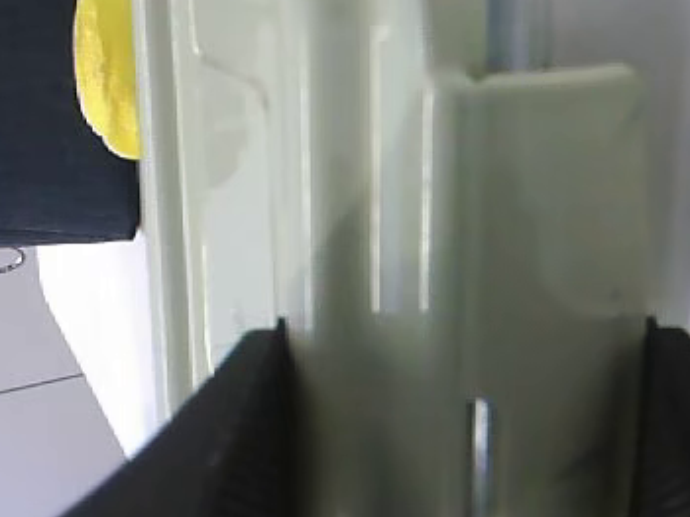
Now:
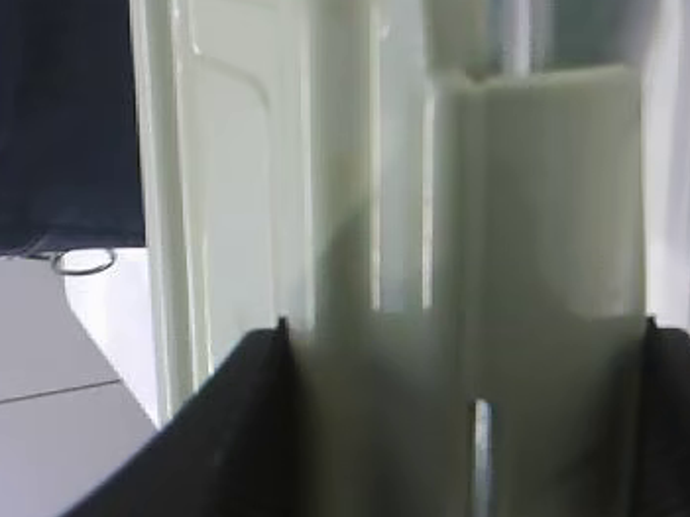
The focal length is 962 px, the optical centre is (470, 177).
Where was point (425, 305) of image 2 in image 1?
moved
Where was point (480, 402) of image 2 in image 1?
moved
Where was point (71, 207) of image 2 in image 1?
out of view
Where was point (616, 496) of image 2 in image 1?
on the gripper
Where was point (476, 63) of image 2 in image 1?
moved
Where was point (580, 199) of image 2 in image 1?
moved
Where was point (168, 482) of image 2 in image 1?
on the gripper
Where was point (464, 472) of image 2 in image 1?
moved
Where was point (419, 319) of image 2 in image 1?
moved
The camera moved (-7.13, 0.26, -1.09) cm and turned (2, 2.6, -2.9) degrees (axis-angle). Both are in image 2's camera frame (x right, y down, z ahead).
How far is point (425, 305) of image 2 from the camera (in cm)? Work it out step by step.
Match in image 1: it moved, so can't triangulate
Estimated depth ≈ 9.2 cm
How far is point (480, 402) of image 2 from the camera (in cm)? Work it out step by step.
Match in image 1: it moved, so can't triangulate
Estimated depth ≈ 9.4 cm
